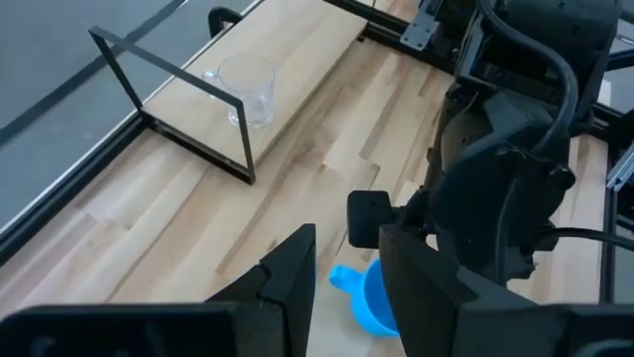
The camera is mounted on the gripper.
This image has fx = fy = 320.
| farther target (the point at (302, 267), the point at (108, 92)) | The point at (108, 92) |
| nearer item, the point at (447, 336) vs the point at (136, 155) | The point at (447, 336) |
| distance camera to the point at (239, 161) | 47.7cm |
